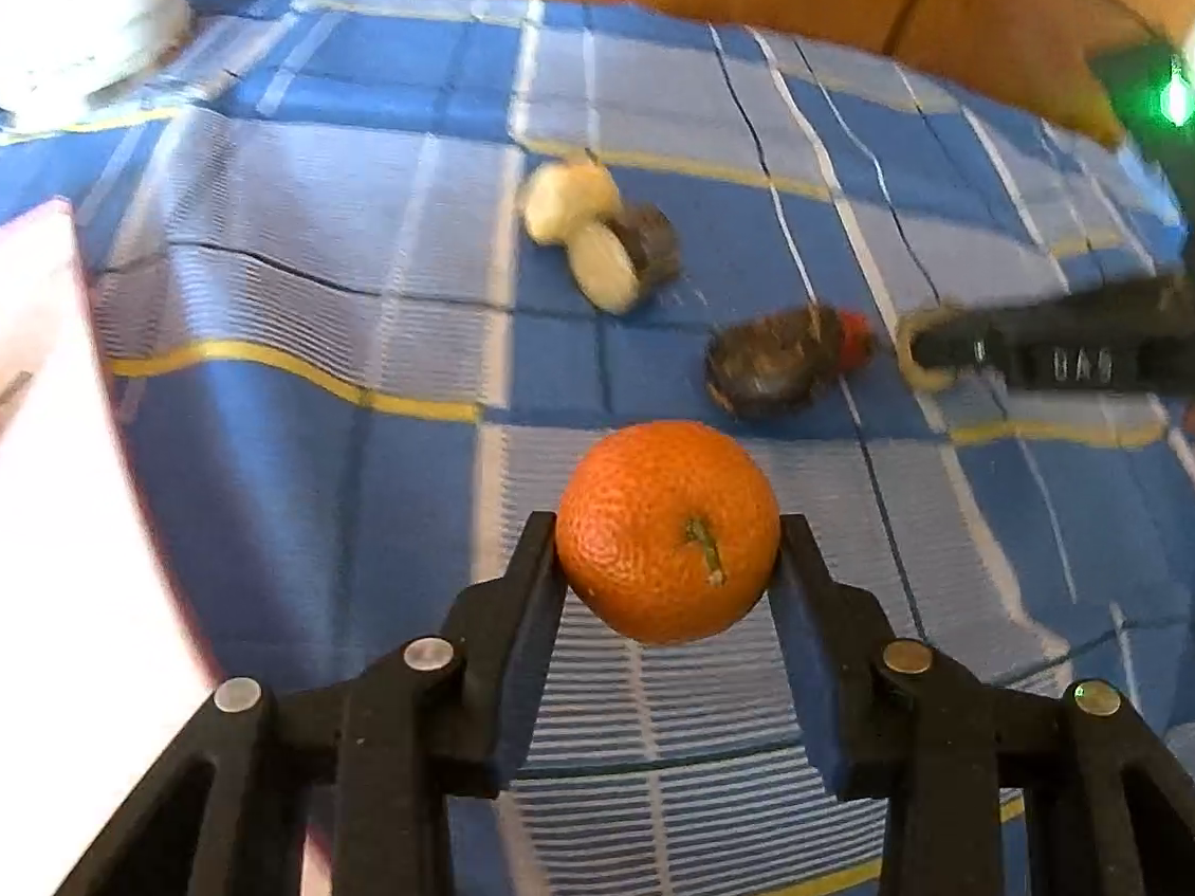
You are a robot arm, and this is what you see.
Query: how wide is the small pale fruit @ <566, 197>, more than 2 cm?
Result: Yes.
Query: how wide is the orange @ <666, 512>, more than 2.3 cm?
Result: Yes.
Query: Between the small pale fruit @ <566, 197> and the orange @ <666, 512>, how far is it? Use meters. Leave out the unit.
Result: 0.165
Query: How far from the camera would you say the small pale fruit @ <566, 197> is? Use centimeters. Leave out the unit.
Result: 23.7
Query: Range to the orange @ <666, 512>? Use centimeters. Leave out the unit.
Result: 10.0
